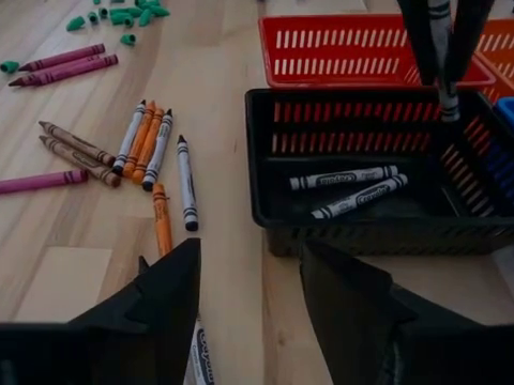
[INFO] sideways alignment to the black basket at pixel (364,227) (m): right: 0.06
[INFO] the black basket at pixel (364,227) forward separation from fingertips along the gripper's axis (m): 0.06
